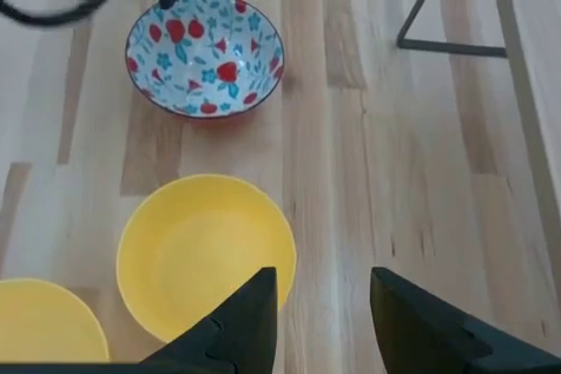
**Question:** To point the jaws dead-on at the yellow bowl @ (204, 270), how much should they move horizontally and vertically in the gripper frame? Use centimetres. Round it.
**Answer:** 7cm to the left; 9cm down

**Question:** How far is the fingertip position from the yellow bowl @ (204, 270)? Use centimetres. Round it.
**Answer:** 20cm

